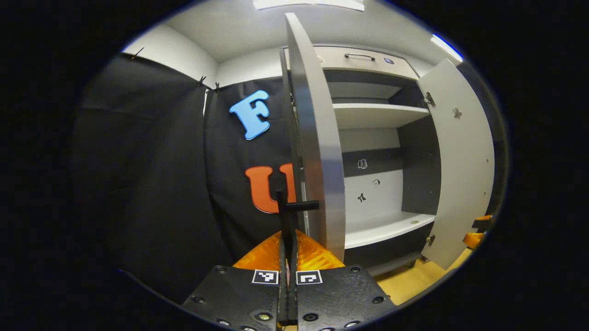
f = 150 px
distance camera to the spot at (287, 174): 76 centimetres
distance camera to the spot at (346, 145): 55 centimetres
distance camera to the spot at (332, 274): 6 centimetres
